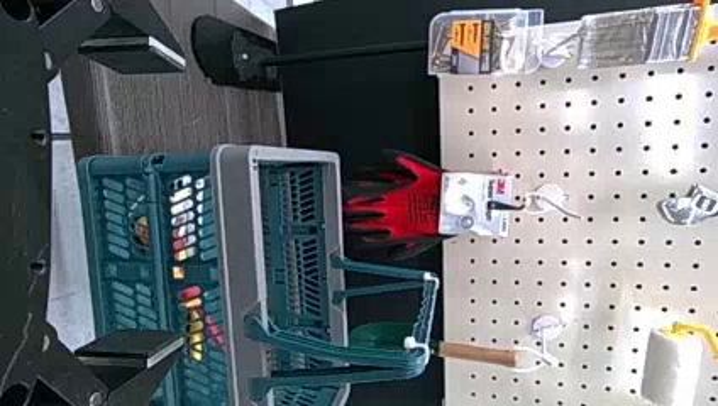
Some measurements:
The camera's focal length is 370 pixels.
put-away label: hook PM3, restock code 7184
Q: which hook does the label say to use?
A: hook PM3
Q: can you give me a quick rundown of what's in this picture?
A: it looks like a store-style display turned on its side, with a light panel holding hanging items like a red and black glove, a hand tool and a paint roller. next to it are some plastic baskets or crates, with small colourful items visible through one of them. dark gripper parts show along the left edge.
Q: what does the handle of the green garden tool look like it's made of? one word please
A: wood
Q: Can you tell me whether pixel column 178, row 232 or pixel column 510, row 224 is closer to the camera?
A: pixel column 178, row 232
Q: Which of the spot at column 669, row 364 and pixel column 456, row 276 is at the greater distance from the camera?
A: pixel column 456, row 276
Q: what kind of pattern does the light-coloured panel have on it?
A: it's covered in evenly spaced rows of small dark holes.
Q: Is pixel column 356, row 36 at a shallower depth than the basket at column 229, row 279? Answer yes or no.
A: no
